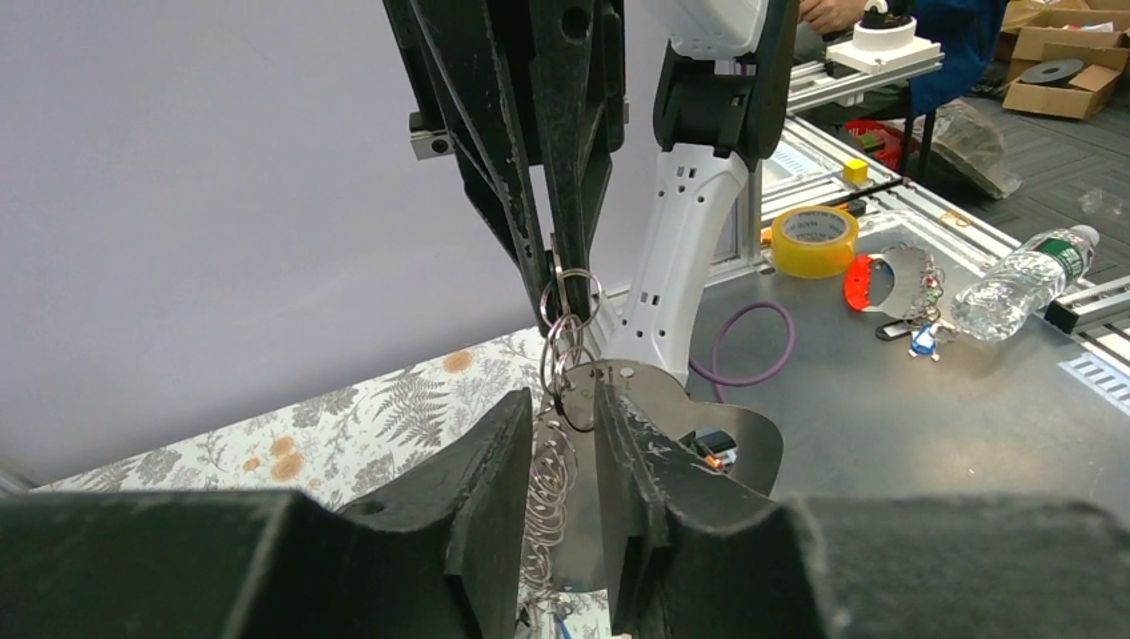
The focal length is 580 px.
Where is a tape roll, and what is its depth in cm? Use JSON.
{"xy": [813, 229], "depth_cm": 77.4}
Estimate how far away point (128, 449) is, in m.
0.759
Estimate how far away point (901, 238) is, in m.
0.763
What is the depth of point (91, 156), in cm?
54.9
